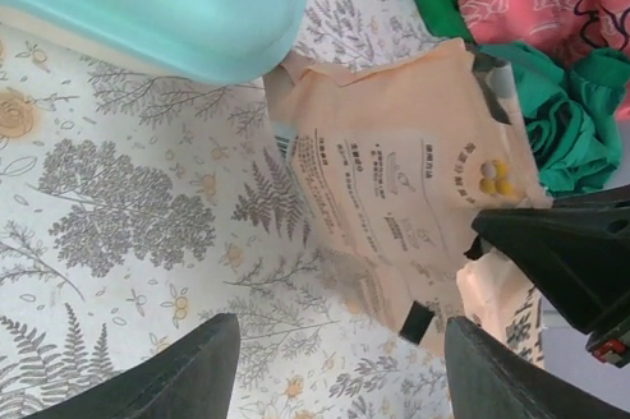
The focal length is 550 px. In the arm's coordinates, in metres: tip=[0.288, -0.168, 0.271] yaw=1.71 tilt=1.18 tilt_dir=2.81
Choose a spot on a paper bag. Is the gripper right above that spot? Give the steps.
Paper bag: at (401, 142)
Going straight down, the gripper lands at: (16, 308)
Error right in the image ≈ 0.122 m
Error up in the image ≈ 0.090 m
Image right, in the arm's axes = (cos(yaw), sin(yaw)) = (cos(1.71), sin(1.71)) = (-0.139, 0.990)
Image up, in the arm's axes = (-sin(yaw), cos(yaw)) = (-0.990, -0.139)
Move = error right × image right + error up × image up = 0.122 × (-0.139, 0.990) + 0.090 × (-0.990, -0.139) = (-0.106, 0.108) m
Goal = tip + move = (0.288, -0.168) + (-0.106, 0.108) = (0.182, -0.060) m
Distance to move = √((-0.106)² + 0.108²) = 0.151 m
Lined up (within 0.02 m)? 0.151 ≥ 0.02, so no
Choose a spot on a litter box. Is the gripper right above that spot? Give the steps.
Litter box: at (198, 21)
Going straight down, the gripper lands at: (16, 308)
Error right in the image ≈ 0.045 m
Error up in the image ≈ 0.156 m
Image right, in the arm's axes = (cos(yaw), sin(yaw)) = (cos(1.71), sin(1.71)) = (-0.139, 0.990)
Image up, in the arm's axes = (-sin(yaw), cos(yaw)) = (-0.990, -0.139)
Move = error right × image right + error up × image up = 0.045 × (-0.139, 0.990) + 0.156 × (-0.990, -0.139) = (-0.161, 0.023) m
Goal = tip + move = (0.288, -0.168) + (-0.161, 0.023) = (0.127, -0.145) m
Distance to move = √((-0.161)² + 0.023²) = 0.163 m
Lined up (within 0.02 m)? 0.163 ≥ 0.02, so no
